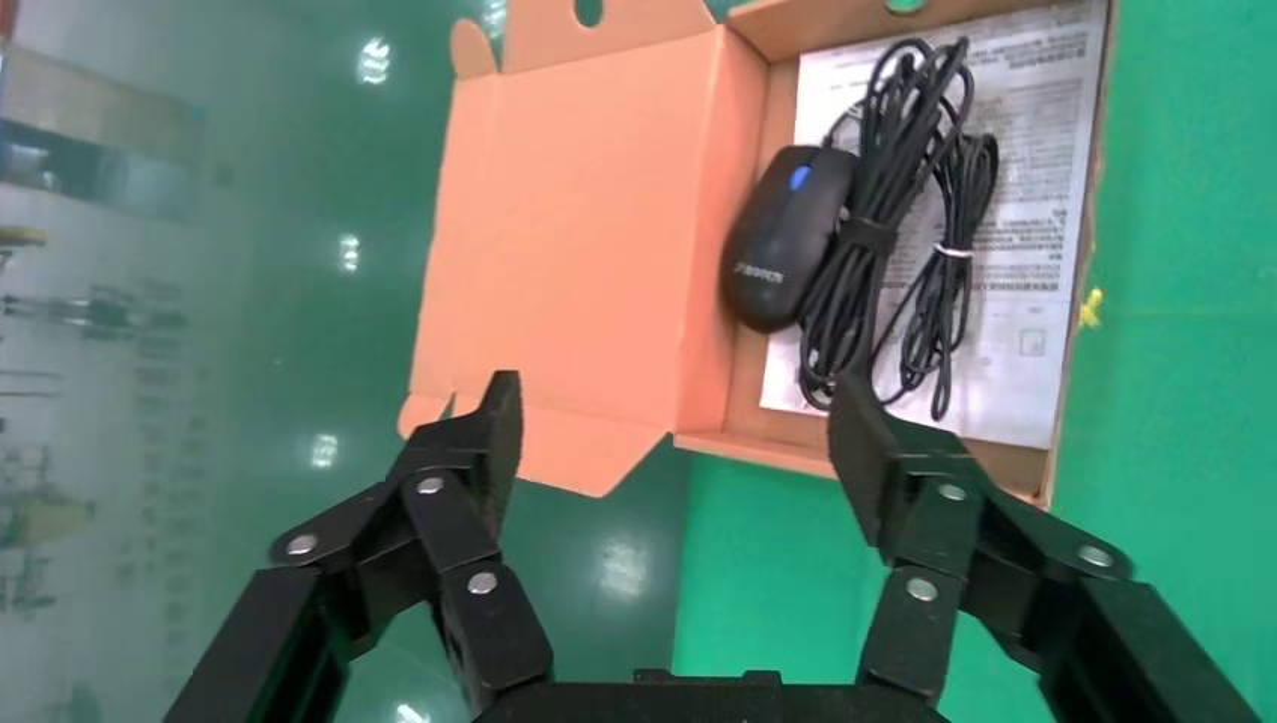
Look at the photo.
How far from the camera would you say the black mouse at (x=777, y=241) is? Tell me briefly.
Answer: Looks like 34.1 cm.
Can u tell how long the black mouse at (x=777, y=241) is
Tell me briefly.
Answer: Roughly 9.8 cm.
